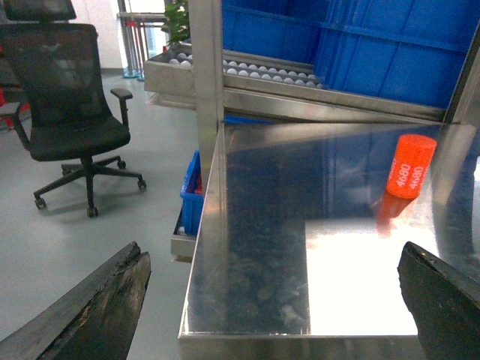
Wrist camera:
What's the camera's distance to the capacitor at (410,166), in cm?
The capacitor at (410,166) sits about 41.7 cm away.
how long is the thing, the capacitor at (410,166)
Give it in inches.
Looks like 3.7 in.
